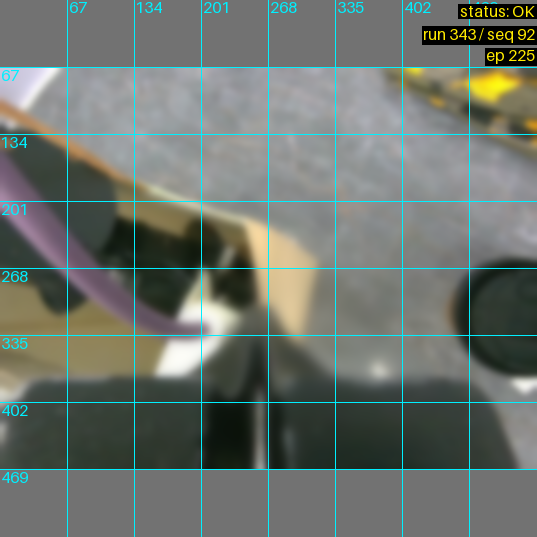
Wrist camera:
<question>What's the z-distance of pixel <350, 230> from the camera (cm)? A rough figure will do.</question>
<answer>39 cm</answer>
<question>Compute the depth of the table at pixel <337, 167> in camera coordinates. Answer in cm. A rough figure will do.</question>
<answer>40 cm</answer>
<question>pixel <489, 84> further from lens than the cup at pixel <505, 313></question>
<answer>Yes</answer>
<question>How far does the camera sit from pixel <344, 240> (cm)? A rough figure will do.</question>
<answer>39 cm</answer>
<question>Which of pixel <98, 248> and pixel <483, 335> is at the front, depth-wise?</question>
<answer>Pixel <98, 248></answer>
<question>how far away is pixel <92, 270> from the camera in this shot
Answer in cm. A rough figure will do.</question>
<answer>9 cm</answer>
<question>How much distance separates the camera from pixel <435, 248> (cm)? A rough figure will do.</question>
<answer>36 cm</answer>
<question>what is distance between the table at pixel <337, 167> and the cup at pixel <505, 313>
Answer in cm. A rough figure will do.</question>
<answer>23 cm</answer>
